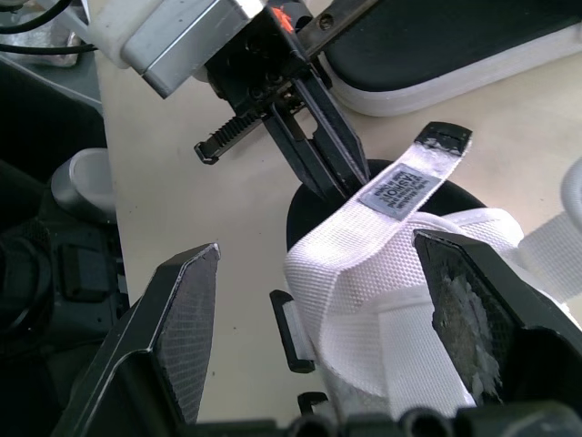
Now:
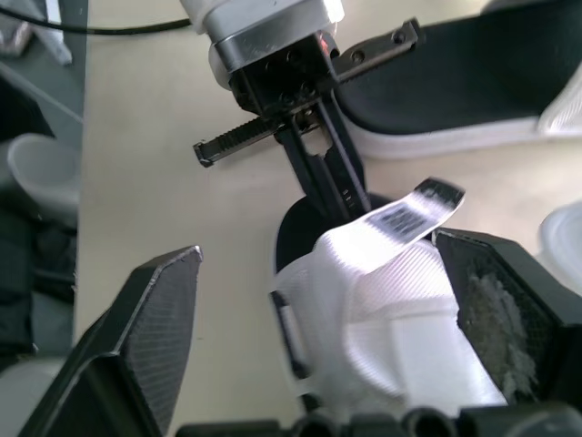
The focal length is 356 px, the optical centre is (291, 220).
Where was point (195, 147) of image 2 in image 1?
[195, 147]
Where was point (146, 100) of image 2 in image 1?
[156, 104]
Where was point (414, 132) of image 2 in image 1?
[419, 80]
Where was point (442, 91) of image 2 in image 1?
[449, 21]
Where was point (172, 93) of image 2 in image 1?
[177, 91]
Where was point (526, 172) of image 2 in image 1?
[570, 93]
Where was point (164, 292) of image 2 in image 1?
on the gripper
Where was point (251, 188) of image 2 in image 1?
[262, 173]
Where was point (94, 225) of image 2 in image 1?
[134, 233]
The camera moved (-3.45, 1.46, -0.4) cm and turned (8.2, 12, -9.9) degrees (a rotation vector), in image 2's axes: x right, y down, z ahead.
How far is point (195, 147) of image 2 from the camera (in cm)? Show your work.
Match in image 1: (195, 147)
Lens distortion: small
With the camera's turn undone = (195, 147) rotated by (-8.2, -12, 9.9) degrees = (123, 172)
Disparity in x = 123 - 195 = -72 px
Pixels from centre = 123 - 291 = -168 px
Depth = (focal length * move right - pixels from centre * move ahead) / disparity = (356 * (-3.45) - (-168) * (-0.4)) / (-72) = (-1228.2 - 67.2) / (-72) = -1295.4 / (-72) = 18.0 cm
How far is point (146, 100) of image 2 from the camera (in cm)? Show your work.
Match in image 1: (156, 104)
Lens distortion: small
With the camera's turn undone = (156, 104) rotated by (-8.2, -12, 9.9) degrees = (90, 120)
Disparity in x = 90 - 146 = -56 px
Pixels from centre = 90 - 291 = -201 px
Depth = (focal length * move right - pixels from centre * move ahead) / disparity = (356 * (-3.45) - (-201) * (-0.4)) / (-56) = (-1228.2 - 80.4) / (-56) = -1308.6 / (-56) = 23.4 cm
